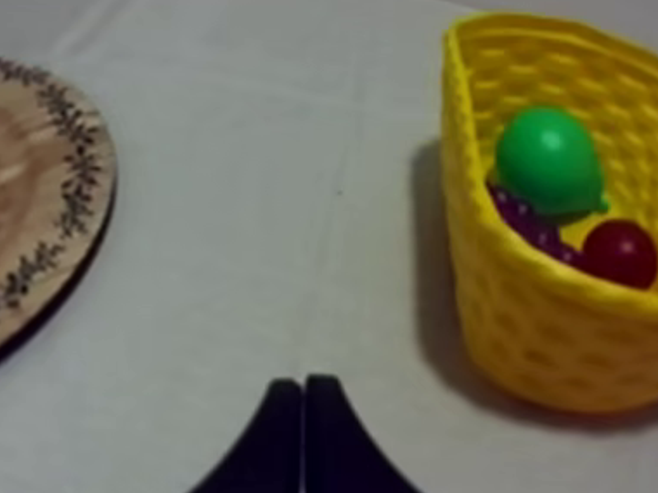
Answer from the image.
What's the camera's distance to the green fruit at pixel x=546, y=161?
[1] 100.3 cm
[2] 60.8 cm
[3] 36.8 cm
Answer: [3] 36.8 cm
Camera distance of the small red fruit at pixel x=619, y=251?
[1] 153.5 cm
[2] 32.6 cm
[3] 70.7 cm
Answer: [2] 32.6 cm
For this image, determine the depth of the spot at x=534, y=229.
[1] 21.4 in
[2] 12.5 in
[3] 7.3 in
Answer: [2] 12.5 in
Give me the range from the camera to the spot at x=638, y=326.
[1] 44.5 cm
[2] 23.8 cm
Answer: [2] 23.8 cm
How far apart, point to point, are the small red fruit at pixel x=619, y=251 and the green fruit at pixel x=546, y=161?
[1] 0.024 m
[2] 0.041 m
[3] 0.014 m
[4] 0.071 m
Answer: [4] 0.071 m
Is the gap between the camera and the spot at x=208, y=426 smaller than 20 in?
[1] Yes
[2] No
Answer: [1] Yes
